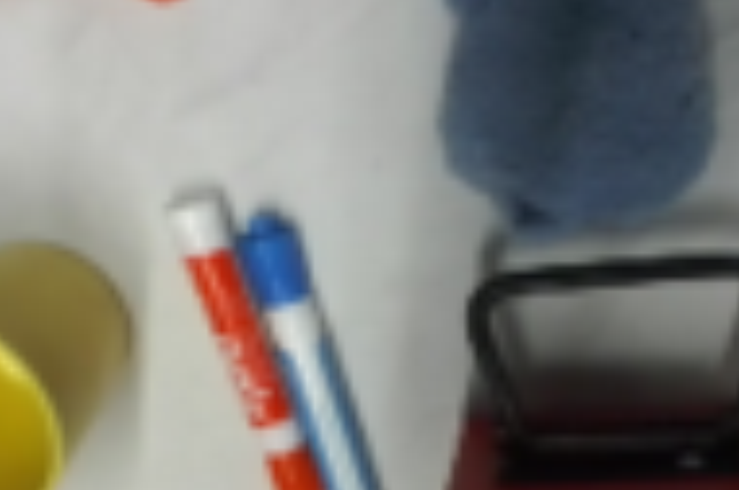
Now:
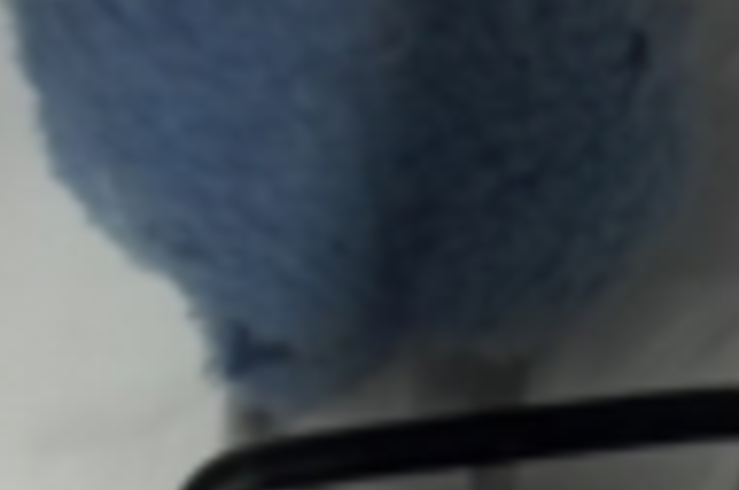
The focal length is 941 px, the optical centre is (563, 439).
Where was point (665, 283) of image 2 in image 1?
[695, 213]
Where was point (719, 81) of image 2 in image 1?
[722, 115]
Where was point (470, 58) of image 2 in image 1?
[623, 103]
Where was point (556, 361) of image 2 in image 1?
[639, 253]
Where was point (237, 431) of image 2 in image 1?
[477, 285]
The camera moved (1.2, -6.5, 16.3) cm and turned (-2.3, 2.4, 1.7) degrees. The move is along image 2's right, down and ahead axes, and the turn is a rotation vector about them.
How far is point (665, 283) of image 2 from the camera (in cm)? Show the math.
Match in image 1: (695, 213)
Lens distortion: small
Without the rotation = (695, 213) rotated by (2.3, -2.4, -1.7) degrees = (649, 171)
Shift in y = 171 - 283 = -112 px
Pixels from centre = 171 - 439 = -268 px
Depth = (focal length * move down - pixels from centre * move ahead) / shift = (941 * (-6.5) - (-268) * 16.3) / (-112) = (-6116.5 - (-4368.4)) / (-112) = -1748.1 / (-112) = 15.6 cm
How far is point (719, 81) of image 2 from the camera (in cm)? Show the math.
Match in image 1: (722, 115)
Lens distortion: small
Without the rotation = (722, 115) rotated by (2.3, -2.4, -1.7) degrees = (673, 70)
Shift in x = 673 - 719 = -46 px
Pixels from centre = 673 - 563 = 110 px
Depth = (focal length * move right - pixels from centre * move ahead) / shift = (941 * 1.2 - 110 * 16.3) / (-46) = (1129.2 - 1793) / (-46) = -663.8 / (-46) = 14.4 cm
